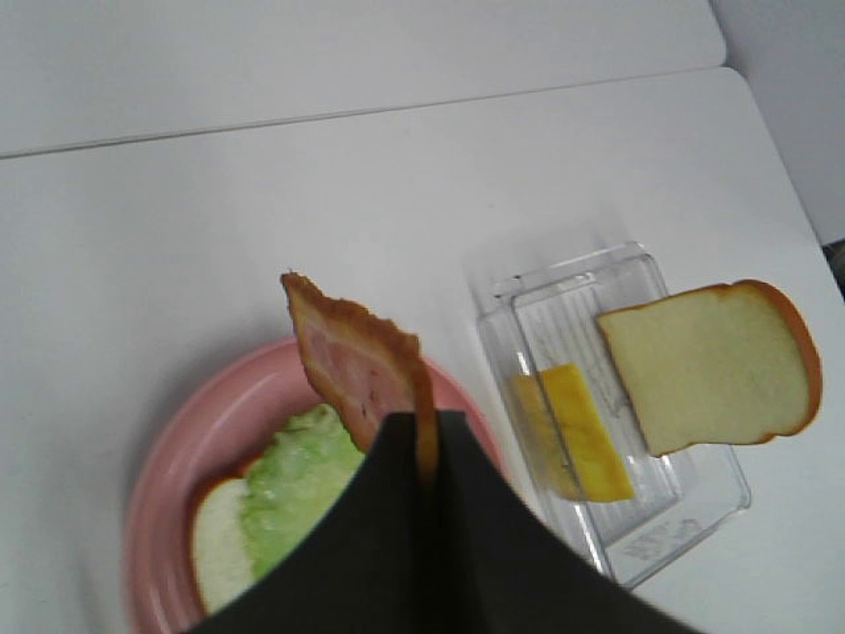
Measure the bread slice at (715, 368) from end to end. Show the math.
Real span ≈ 12.9 cm
Endpoints: (629, 392), (812, 343)
Span in pixels = √((812 − 629)² + (392 − 343)²) = 189 px
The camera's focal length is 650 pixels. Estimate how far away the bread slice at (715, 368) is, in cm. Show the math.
Depth = focal length × real span / span in pixels = 650 × 12.9 / 189 = 44.4 cm
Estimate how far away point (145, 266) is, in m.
0.359
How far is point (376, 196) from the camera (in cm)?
43.6
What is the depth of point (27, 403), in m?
0.318
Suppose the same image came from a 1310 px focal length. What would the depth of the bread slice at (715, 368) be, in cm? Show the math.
Depth = focal length × real span / span in pixels = 1310 × 12.9 / 189 = 89.4 cm
